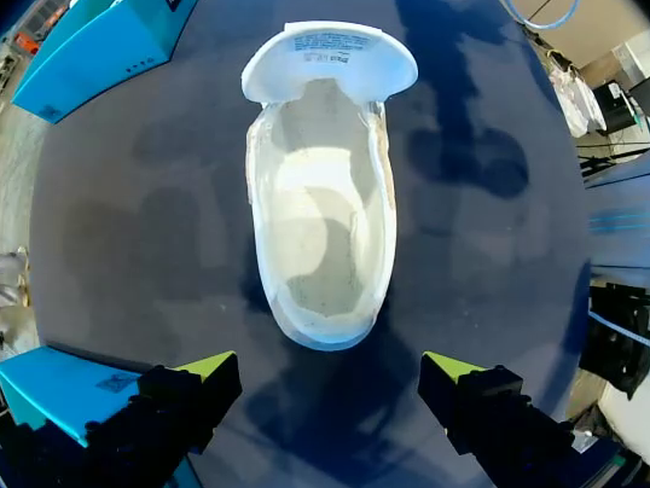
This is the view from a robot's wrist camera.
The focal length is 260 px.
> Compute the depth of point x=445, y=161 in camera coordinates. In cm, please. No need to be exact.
24
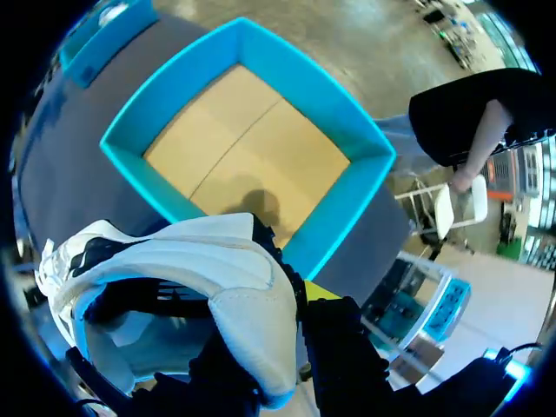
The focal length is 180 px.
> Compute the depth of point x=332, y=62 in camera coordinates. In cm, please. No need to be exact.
114
